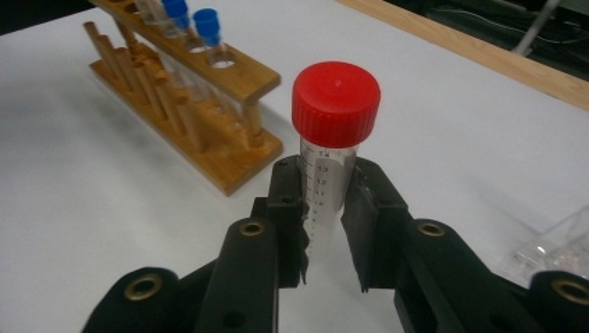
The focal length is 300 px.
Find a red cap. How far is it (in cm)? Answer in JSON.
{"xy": [336, 90], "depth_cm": 5.6}
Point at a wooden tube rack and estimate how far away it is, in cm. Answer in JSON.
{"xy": [211, 128], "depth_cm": 27.8}
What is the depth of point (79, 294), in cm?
20.2
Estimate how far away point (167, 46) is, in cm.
23.5
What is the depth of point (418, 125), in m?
0.304
